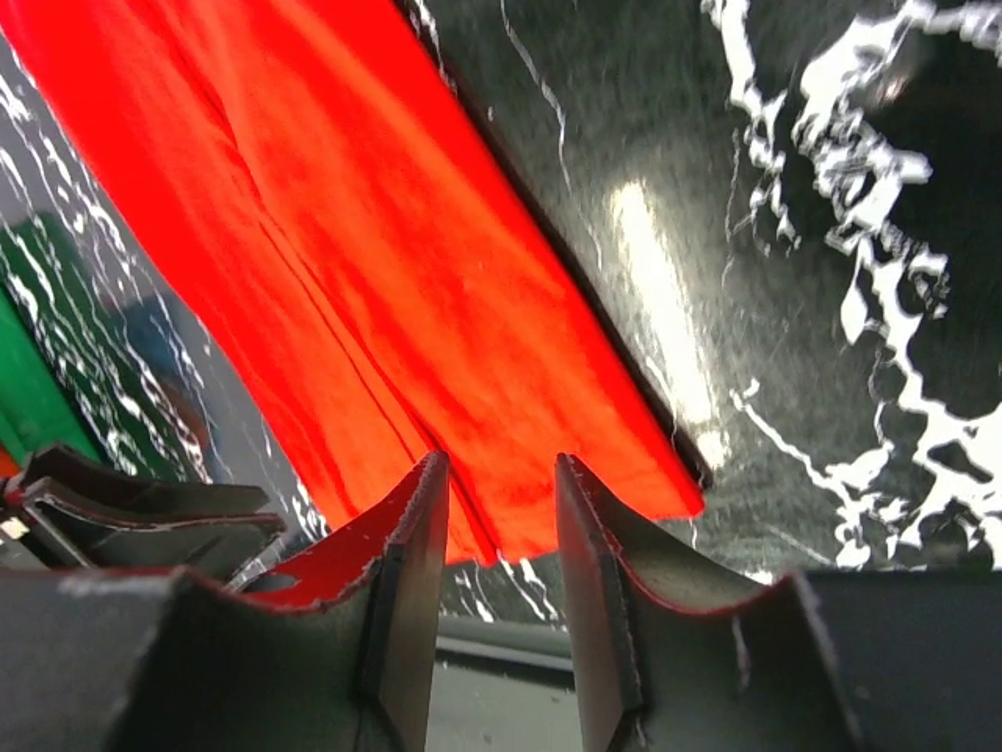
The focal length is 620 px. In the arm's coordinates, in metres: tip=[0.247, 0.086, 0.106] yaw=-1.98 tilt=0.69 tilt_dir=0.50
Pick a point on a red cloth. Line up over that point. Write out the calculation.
Red cloth: pixel (284, 149)
Spot straight below the gripper: (648, 335)
Gap right in the picture ≈ -0.165 m
Gap up in the picture ≈ 0.057 m
Picture right, in the arm's axes = (cos(yaw), sin(yaw)) = (cos(-1.98), sin(-1.98)) = (-0.398, -0.917)
Picture up, in the arm's axes = (-sin(yaw), cos(yaw)) = (0.917, -0.398)
Move = gap right × picture right + gap up × picture up = -0.165 × (-0.398, -0.917) + 0.057 × (0.917, -0.398) = (0.118, 0.129) m
Target = tip + move = (0.247, 0.086) + (0.118, 0.129) = (0.365, 0.215) m
Length of the move = √(0.118² + 0.129²) = 0.175 m
Already lined up (within 0.02 m)? 0.175 ≥ 0.02, so no
